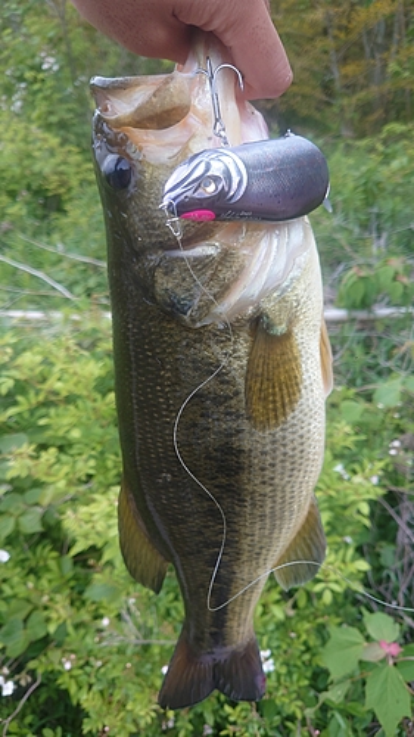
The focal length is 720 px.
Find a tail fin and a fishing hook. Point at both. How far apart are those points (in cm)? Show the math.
Tail fin: pixel (212, 675), depth ~ 51.0 cm
Fishing hook: pixel (215, 99), depth ~ 37.0 cm
Difference in the image plane ~ 35.4 cm
Depth difference = 51.0 - 37.0 = 14.0 cm
Straight-line distance = sqrt(difference in the image plane**2 + depth difference**2) = sqrt(35.4**2 + 14.0**2) = 38.1 cm
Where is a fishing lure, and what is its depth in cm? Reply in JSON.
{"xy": [249, 182], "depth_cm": 34.0}
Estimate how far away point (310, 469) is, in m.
0.462
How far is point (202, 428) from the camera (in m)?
0.424
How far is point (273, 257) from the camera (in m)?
0.399
